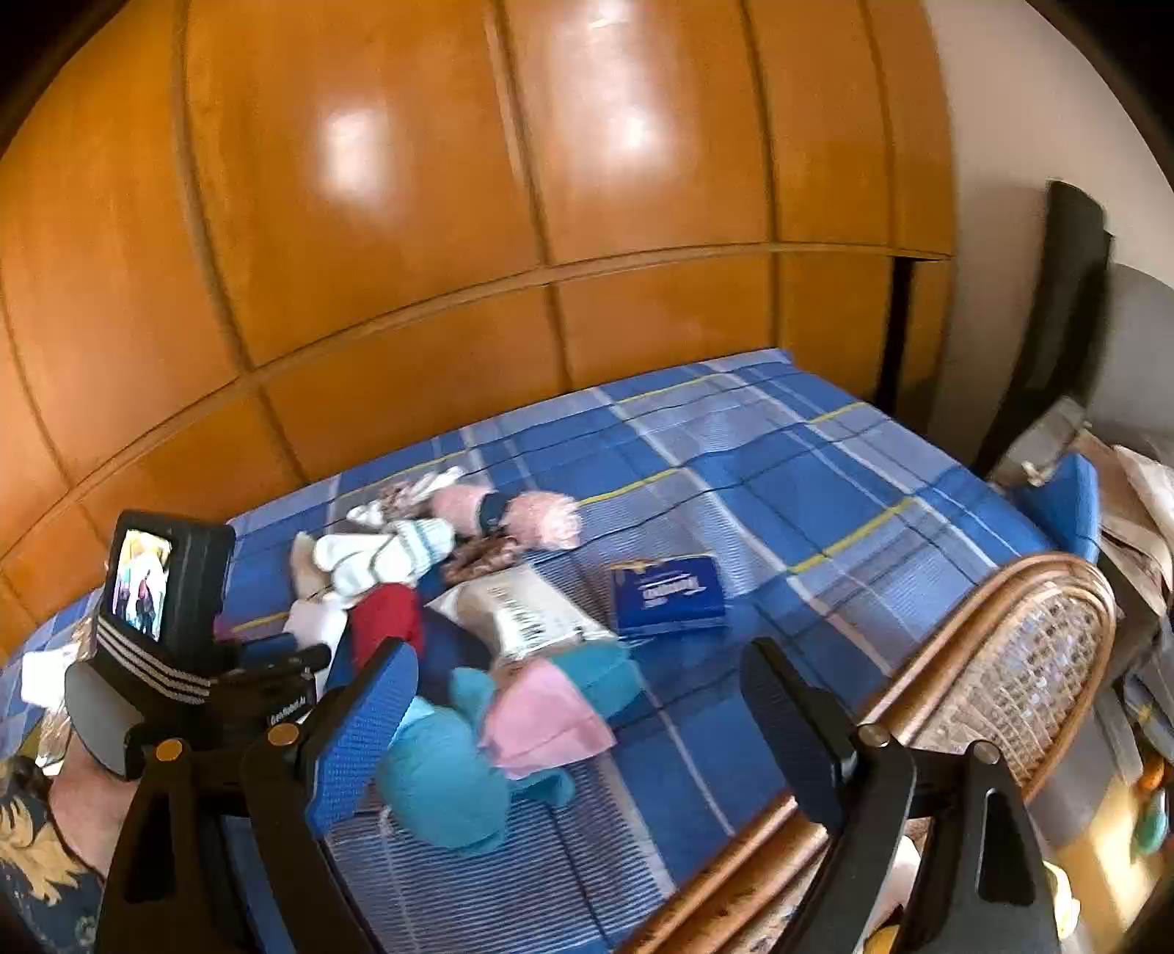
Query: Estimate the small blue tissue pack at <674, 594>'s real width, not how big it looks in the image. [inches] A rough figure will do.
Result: 3 in
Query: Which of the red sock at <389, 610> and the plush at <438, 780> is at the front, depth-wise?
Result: The plush
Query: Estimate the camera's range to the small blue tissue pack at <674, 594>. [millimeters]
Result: 276 mm
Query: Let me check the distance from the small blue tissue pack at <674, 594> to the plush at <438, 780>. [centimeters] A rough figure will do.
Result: 18 cm
